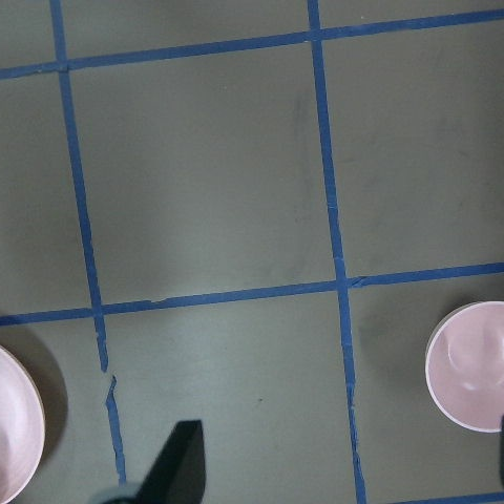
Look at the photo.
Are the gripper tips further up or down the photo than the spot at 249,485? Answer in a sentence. In the photo, the gripper tips appear further up.
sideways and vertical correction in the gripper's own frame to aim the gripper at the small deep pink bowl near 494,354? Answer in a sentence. Aligning the claw with the small deep pink bowl near 494,354 in the end effector's frame takes 6.4 in to the right and 2.9 in down.
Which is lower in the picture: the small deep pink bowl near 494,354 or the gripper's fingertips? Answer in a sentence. In the picture, the gripper's fingertips appear lower than the small deep pink bowl near 494,354.
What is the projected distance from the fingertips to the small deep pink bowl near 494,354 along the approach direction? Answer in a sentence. Only counting the approach direction, the small deep pink bowl near 494,354 is forward of the fingertip plane by 12.3 in.
